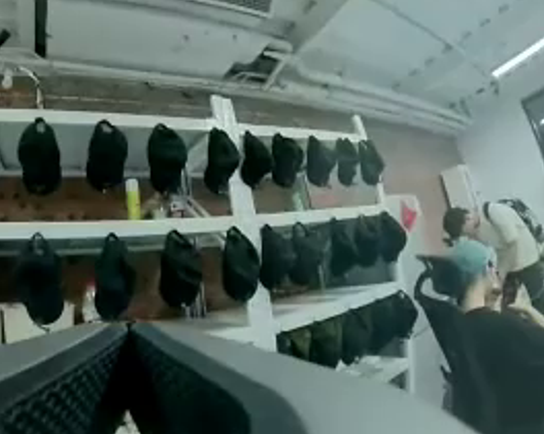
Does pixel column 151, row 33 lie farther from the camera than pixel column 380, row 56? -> no
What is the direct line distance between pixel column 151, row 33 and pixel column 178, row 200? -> It comes to 3.1 feet.
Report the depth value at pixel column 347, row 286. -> Its depth is about 6.6 feet.
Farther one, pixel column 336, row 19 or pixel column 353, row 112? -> Pixel column 353, row 112.
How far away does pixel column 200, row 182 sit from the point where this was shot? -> It's about 5.9 feet away.
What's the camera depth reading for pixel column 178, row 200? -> Estimated at 4.4 feet.
